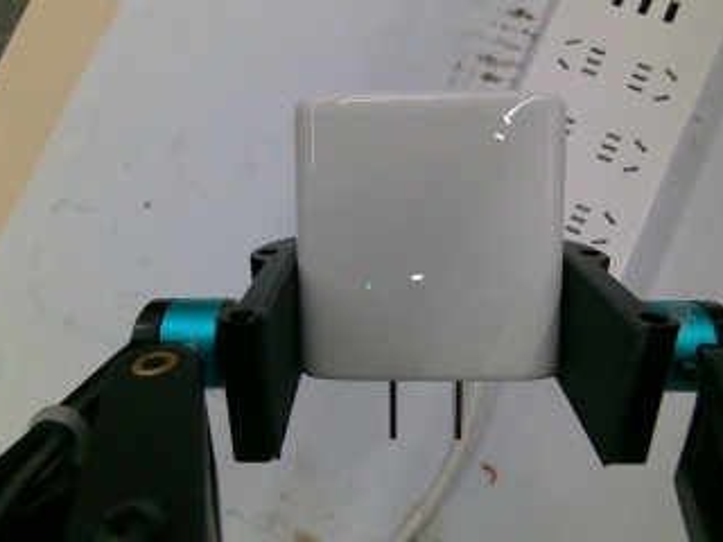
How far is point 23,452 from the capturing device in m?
0.064

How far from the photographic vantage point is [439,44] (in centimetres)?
30.6

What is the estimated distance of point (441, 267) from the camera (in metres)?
0.092

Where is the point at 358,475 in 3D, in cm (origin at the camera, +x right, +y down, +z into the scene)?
(-0.2, 11.7, 28.1)

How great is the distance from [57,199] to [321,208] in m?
0.318

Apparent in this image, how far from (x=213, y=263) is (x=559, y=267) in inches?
10.10

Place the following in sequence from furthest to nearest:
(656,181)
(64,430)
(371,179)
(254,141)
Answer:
(254,141) → (656,181) → (371,179) → (64,430)

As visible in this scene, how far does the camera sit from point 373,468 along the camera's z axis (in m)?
0.280

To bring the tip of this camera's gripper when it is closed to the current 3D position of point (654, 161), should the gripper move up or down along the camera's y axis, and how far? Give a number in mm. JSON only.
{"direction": "up", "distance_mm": 65}

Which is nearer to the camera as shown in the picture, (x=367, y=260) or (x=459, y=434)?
(x=367, y=260)

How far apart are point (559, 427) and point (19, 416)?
335 mm

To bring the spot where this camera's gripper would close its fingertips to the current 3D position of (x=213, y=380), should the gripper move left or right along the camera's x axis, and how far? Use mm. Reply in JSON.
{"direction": "left", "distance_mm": 38}

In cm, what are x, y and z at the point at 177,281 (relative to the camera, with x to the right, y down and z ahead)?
(-11.7, 0.6, 31.6)

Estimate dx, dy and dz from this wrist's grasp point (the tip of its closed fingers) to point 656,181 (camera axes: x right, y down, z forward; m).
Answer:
(0.139, -0.054, 0.133)

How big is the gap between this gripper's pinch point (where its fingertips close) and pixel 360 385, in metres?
0.185

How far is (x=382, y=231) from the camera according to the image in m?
0.092

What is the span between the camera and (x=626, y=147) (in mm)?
251

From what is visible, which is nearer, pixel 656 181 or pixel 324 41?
pixel 656 181

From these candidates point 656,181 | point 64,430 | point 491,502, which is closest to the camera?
point 64,430

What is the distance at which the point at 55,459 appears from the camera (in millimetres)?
65

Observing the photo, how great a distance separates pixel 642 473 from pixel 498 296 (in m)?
0.229

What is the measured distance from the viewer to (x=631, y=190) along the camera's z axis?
0.248 m

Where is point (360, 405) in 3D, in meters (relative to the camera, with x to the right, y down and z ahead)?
(0.000, 0.078, 0.286)

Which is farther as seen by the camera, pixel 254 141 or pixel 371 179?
pixel 254 141

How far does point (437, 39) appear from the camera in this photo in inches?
12.09

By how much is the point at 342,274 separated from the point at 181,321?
3.0 cm

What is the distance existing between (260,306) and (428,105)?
47 mm
